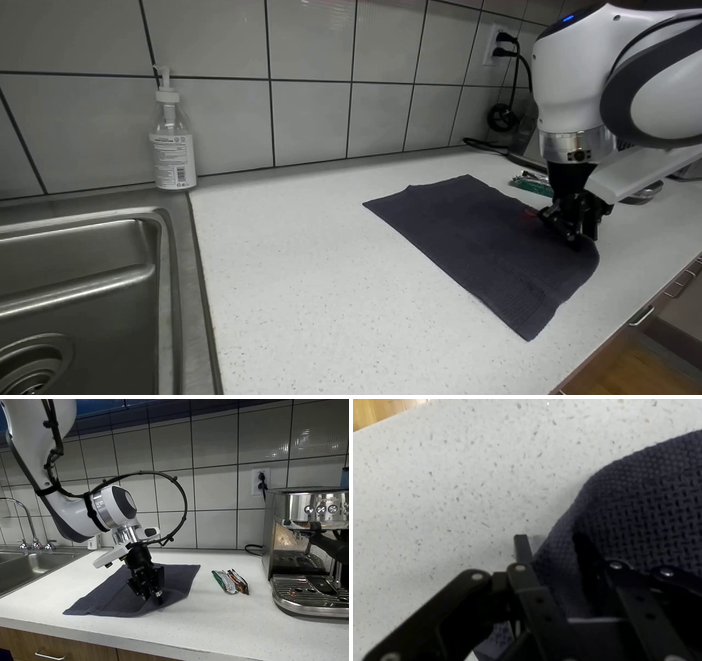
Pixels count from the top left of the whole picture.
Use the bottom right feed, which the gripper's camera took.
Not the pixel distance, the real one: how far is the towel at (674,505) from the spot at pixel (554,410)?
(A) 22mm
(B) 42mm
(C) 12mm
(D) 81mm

(D) 81mm

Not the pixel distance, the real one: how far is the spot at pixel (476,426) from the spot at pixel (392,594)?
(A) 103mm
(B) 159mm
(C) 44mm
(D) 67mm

(B) 159mm

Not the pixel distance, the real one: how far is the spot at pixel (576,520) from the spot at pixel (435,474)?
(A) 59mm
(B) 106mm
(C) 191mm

(B) 106mm

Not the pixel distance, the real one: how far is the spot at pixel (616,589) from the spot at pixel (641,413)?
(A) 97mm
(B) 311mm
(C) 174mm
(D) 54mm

(A) 97mm

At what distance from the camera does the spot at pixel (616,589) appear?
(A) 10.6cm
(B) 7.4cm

(A) 10.6cm

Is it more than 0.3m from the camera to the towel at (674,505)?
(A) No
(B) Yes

(A) No

